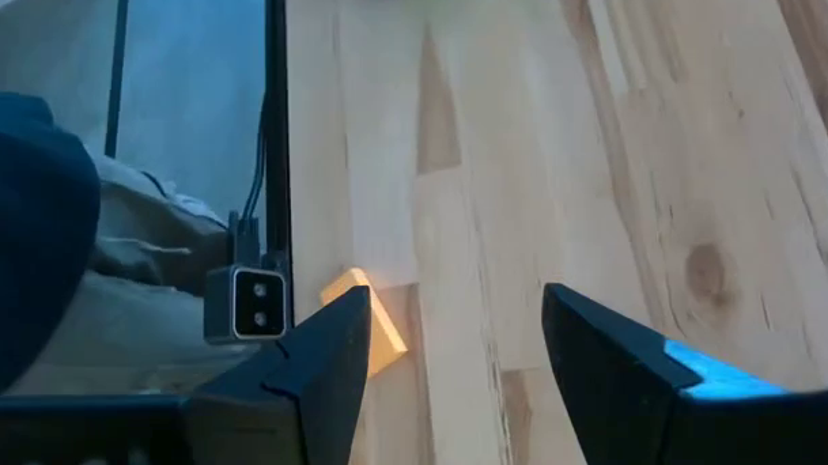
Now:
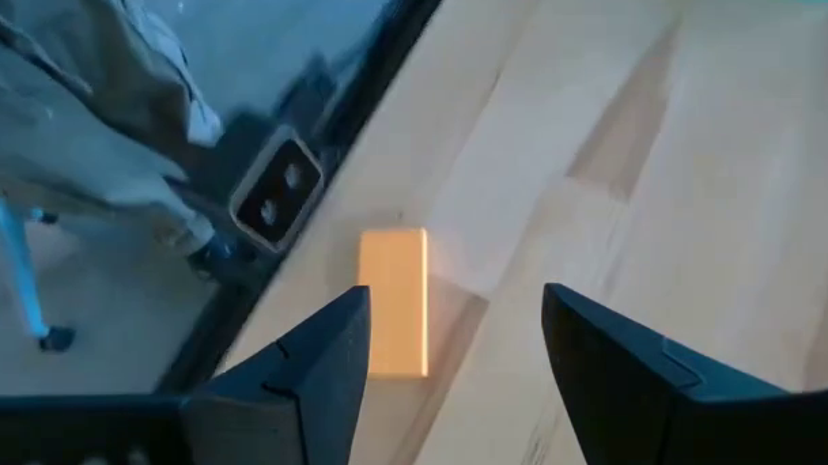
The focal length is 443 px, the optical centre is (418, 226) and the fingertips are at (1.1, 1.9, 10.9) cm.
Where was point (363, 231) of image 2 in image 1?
[320, 292]
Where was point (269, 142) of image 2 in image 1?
[231, 279]
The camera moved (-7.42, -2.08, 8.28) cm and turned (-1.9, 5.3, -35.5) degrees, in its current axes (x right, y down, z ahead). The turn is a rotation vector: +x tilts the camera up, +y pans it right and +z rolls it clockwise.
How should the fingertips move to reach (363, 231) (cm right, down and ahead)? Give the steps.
Same point in image 1: (320, 292)
Lens distortion: small
Without the rotation = (320, 292) rotated by (1.9, -5.3, 35.5) degrees = (262, 196)
Parallax in x = 262 − 363 = -101 px
Pixels from centre = 262 − 418 = -156 px
Depth = (focal length × move right − pixels from centre × move ahead) / parallax = (443 × (-7.42) − (-156) × 8.28) / (-101) = (-3287.06 − (-1291.68)) / (-101) = -1995.38 / (-101) = 19.8 cm
Right of the camera = (x − centre x) × depth / focal length = (363 − 418) × 19.8 / 443 = -2.5 cm
Down from the camera = (y − centre y) × depth / focal length = (231 − 226) × 19.8 / 443 = 0.2 cm
From the fingertips = (right, down, depth) − fingertips = (-2.5, 0.2, 19.8) − (1.1, 1.9, 10.9) = (-3.6, -1.7, 8.9) cm
Would the fingertips close on that exact spot? no
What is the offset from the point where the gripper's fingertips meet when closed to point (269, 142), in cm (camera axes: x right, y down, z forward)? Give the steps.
Same point in image 1: (231, 279)
Lens distortion: small
Without the rotation = (231, 279) rotated by (1.9, -5.3, 35.5) degrees = (192, 131)
Parallax in x = 192 − 269 = -77 px
Pixels from centre = 192 − 418 = -226 px
Depth = (focal length × move right − pixels from centre × move ahead) / parallax = (443 × (-7.42) − (-226) × 8.28) / (-77) = (-3287.06 − (-1871.28)) / (-77) = -1415.78 / (-77) = 18.4 cm
Right of the camera = (x − centre x) × depth / focal length = (269 − 418) × 18.4 / 443 = -6.2 cm
Down from the camera = (y − centre y) × depth / focal length = (142 − 226) × 18.4 / 443 = -3.5 cm
From the fingertips = (right, down, depth) − fingertips = (-6.2, -3.5, 18.4) − (1.1, 1.9, 10.9) = (-7.3, -5.4, 7.5) cm
Would the fingertips close on that exact spot? no
